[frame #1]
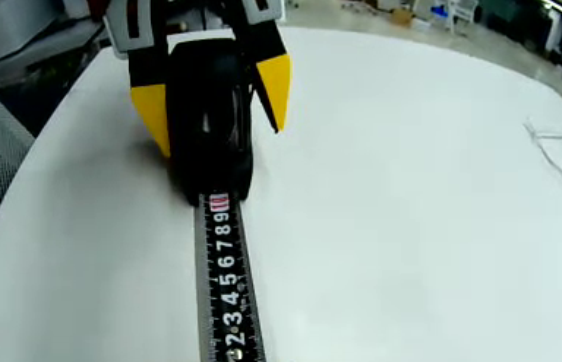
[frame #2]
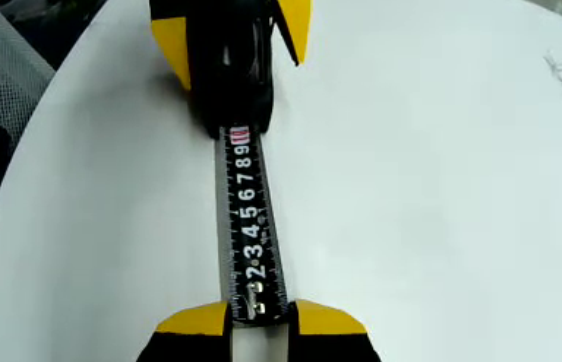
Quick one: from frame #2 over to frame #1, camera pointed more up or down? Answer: up
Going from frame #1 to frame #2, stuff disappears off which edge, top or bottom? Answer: top
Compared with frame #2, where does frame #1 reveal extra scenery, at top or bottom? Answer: top
